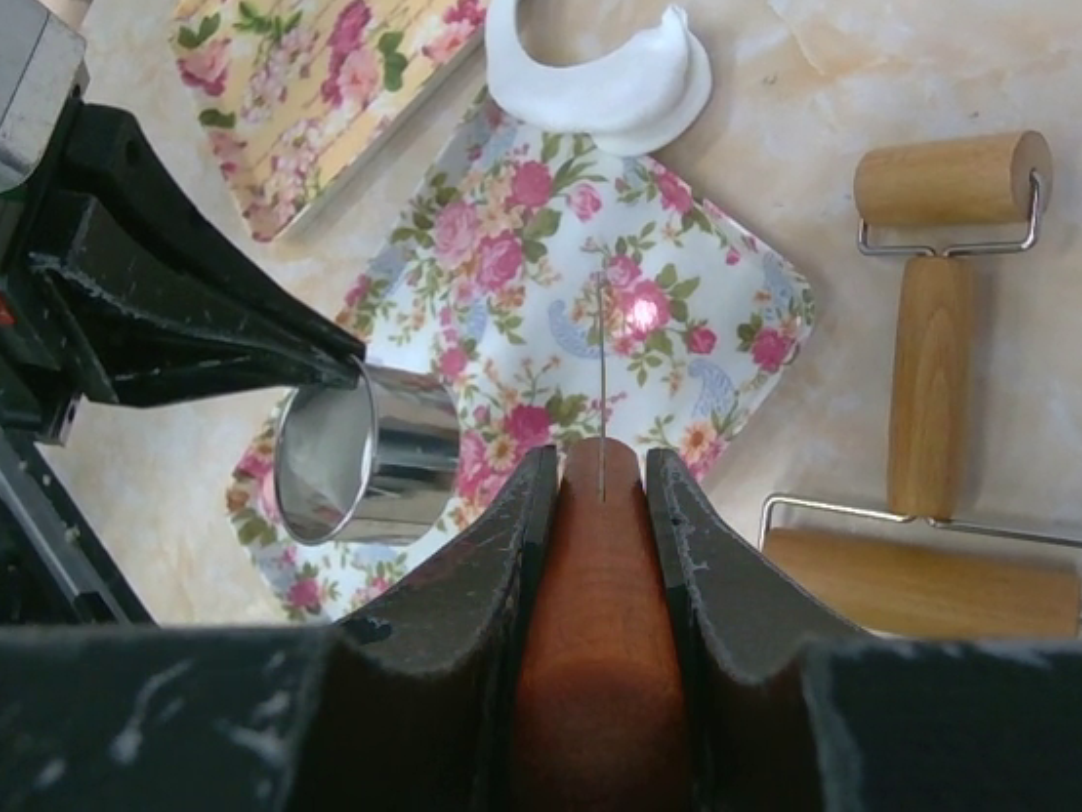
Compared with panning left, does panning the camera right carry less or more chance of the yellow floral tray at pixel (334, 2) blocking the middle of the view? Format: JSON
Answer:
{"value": "less"}
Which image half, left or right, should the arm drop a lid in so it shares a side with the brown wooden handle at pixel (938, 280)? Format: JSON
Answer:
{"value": "right"}
